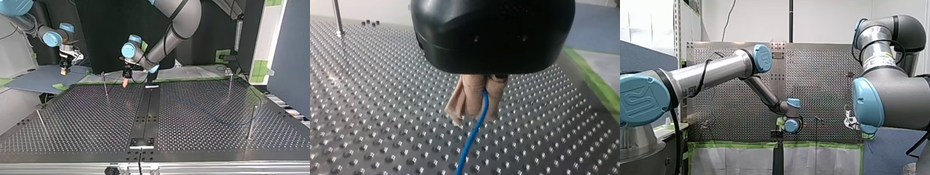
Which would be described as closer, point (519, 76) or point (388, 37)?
point (519, 76)

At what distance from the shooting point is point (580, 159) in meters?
0.24

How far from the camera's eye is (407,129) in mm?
252

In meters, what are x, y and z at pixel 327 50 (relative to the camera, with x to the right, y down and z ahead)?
(-0.277, -0.088, 0.442)

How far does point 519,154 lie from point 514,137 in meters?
0.03

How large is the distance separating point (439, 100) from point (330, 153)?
147 mm

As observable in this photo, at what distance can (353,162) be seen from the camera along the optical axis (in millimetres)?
203

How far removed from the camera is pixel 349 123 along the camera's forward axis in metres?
0.25

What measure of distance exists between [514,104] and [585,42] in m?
0.58

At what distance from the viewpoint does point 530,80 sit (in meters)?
0.41

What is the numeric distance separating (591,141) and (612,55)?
50.0 centimetres

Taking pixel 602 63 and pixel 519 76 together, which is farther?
pixel 602 63

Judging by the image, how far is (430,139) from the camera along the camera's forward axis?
243mm

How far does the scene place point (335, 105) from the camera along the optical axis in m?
0.28

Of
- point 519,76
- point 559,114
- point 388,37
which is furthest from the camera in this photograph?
point 388,37

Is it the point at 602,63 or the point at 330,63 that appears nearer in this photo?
the point at 330,63

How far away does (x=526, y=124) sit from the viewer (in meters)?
0.29

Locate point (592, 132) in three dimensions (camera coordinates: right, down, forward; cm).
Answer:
(15.9, 5.0, 28.5)

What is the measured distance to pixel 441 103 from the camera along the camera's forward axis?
0.31m

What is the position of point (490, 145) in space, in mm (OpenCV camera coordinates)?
(25, 56, 243)

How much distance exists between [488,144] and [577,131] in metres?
0.12

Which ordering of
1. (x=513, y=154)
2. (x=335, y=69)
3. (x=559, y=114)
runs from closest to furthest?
(x=513, y=154), (x=559, y=114), (x=335, y=69)

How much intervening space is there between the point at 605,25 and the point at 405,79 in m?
0.86
